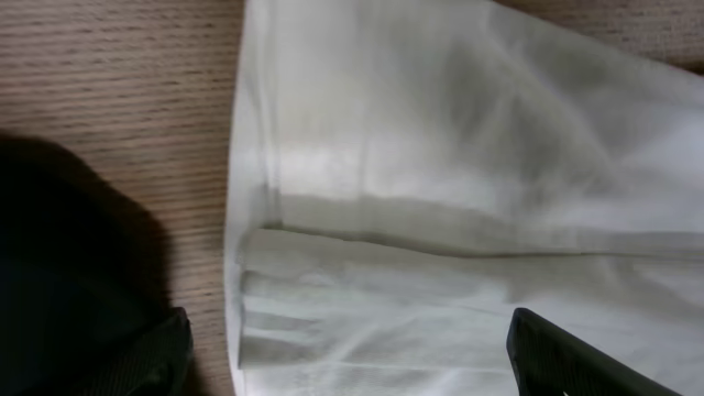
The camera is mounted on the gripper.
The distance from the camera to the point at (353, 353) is 0.13 m.
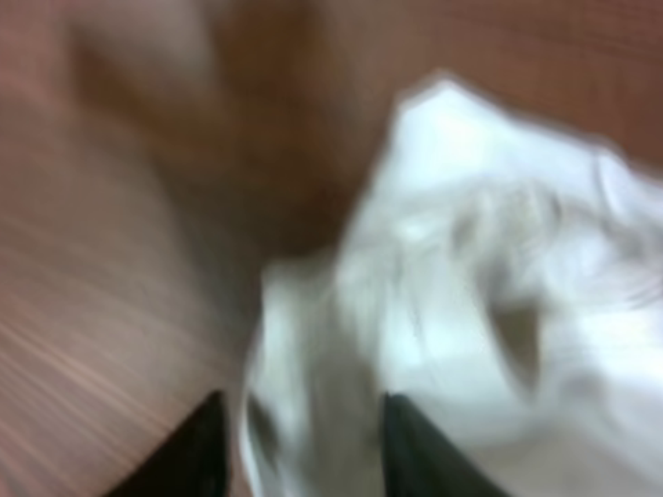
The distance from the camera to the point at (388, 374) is 0.18 m.
